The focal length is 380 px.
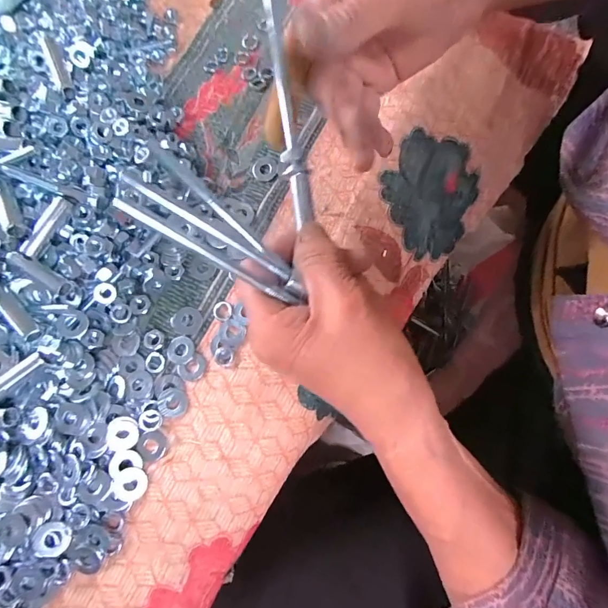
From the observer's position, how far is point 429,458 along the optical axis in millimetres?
177

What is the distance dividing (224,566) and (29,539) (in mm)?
116

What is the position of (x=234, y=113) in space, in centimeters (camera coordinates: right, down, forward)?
(-5.6, -15.0, 30.5)

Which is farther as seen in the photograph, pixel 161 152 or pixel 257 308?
pixel 161 152

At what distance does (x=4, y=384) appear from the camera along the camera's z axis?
8.94 inches

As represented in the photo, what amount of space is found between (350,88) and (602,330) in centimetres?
20.0

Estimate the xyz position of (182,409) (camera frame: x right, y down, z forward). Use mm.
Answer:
(-78, 68, 242)

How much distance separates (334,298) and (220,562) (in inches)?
7.04

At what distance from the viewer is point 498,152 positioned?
1.017 feet

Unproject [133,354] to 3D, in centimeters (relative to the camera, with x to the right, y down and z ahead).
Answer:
(-11.5, 3.4, 25.3)

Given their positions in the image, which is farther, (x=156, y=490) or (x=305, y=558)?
(x=305, y=558)

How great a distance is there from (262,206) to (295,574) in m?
0.260

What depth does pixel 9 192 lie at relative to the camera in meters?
0.252

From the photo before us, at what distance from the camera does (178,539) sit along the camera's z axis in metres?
0.218

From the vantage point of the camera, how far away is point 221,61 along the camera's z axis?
12.60 inches

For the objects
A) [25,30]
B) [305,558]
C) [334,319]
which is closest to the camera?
[334,319]

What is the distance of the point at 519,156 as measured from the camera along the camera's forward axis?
1.051 feet

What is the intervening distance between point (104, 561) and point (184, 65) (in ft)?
1.202

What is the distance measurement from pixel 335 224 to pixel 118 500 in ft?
0.734

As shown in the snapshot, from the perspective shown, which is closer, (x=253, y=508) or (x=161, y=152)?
(x=253, y=508)

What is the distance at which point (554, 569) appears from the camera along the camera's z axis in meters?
0.195

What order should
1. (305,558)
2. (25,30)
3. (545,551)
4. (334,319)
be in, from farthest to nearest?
(25,30), (305,558), (545,551), (334,319)

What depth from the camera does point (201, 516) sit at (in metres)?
0.222
